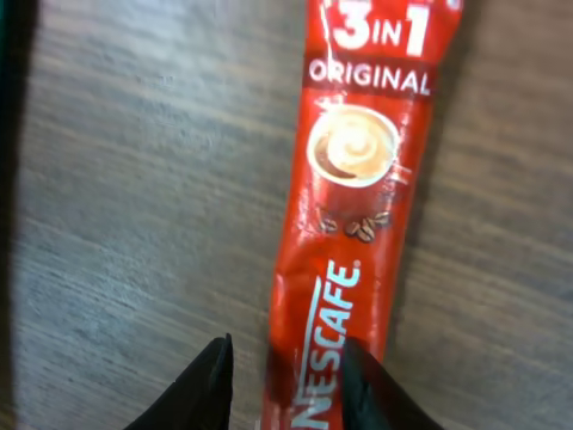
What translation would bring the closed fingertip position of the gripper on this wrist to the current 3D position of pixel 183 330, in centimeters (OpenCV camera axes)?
(-3.0, -0.1, 1.8)

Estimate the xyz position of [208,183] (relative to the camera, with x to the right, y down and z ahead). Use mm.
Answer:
(-21, -8, 103)

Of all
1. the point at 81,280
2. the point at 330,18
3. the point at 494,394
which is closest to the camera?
the point at 330,18

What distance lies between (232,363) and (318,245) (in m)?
0.042

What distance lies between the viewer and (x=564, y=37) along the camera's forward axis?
0.079 m

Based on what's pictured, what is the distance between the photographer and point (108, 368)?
0.401 feet

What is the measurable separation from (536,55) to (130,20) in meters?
0.097

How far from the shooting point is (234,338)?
0.360 ft

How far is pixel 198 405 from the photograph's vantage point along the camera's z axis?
2.53 inches

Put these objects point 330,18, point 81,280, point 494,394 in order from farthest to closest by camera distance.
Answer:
point 81,280 → point 494,394 → point 330,18

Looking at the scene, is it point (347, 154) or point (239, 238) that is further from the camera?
point (239, 238)

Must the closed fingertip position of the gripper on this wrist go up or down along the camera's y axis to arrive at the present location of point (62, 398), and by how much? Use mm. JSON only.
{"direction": "down", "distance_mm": 27}

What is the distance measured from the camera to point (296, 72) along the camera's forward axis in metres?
0.093

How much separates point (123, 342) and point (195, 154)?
0.063 meters

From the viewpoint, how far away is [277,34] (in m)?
0.092

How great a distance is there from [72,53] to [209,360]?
3.54 inches

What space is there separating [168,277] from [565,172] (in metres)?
0.102

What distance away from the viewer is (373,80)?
75 millimetres

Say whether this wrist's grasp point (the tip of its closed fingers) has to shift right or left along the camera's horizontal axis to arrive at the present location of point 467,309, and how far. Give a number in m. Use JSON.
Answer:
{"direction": "right", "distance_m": 0.044}

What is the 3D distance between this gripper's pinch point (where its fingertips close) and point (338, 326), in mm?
18

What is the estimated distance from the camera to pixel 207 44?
0.317 ft

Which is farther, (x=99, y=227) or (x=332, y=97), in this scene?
(x=99, y=227)

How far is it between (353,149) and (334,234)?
0.71 inches

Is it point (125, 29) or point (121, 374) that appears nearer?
point (125, 29)

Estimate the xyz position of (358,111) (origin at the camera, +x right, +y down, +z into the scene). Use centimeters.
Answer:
(1.4, -2.0, 7.6)

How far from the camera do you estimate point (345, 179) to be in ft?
0.259

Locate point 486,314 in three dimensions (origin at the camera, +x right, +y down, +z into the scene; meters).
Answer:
(0.048, 0.024, 0.093)
